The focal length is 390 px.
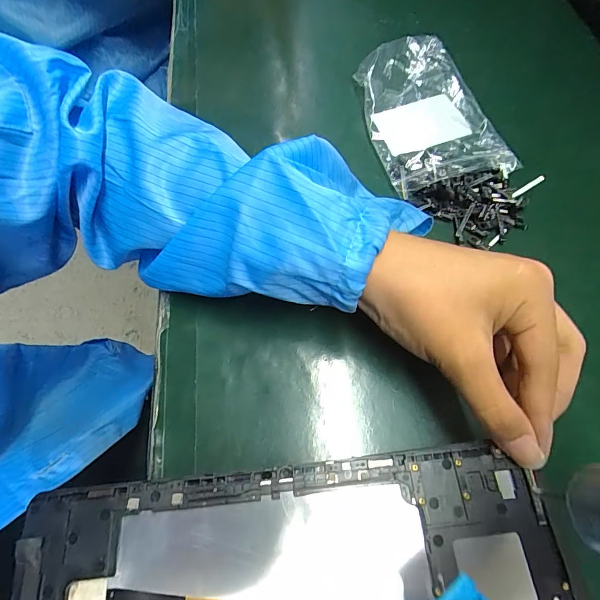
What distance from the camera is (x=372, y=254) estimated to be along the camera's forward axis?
0.188 m

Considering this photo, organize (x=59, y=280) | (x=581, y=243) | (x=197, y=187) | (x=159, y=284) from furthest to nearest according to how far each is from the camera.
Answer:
1. (x=59, y=280)
2. (x=581, y=243)
3. (x=159, y=284)
4. (x=197, y=187)

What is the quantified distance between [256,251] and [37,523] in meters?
0.162

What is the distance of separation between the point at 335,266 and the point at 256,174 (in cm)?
6.3

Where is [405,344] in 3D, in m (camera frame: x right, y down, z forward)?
(0.054, 0.023, 0.198)

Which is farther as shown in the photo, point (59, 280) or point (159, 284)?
point (59, 280)

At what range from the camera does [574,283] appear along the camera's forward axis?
10.52 inches

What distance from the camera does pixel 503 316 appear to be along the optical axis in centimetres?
18.3

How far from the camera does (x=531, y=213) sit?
0.932 ft

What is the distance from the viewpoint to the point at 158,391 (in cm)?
23.3

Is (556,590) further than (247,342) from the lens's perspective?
No

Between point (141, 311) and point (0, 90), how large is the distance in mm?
895

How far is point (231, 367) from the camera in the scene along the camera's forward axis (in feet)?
0.782

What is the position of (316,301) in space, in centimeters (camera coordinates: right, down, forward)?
(1.0, 0.1, 22.2)

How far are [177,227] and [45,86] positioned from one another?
4.33 inches

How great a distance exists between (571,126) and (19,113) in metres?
0.405

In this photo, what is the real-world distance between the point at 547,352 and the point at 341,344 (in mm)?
122

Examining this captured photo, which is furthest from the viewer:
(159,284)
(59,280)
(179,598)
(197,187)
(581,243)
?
(59,280)

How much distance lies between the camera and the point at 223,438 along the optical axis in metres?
0.220

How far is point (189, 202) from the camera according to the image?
22.7 centimetres

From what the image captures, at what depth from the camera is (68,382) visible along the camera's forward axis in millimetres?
356

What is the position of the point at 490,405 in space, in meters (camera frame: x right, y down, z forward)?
(0.088, 0.048, 0.178)

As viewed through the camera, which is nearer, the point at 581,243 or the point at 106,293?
the point at 581,243
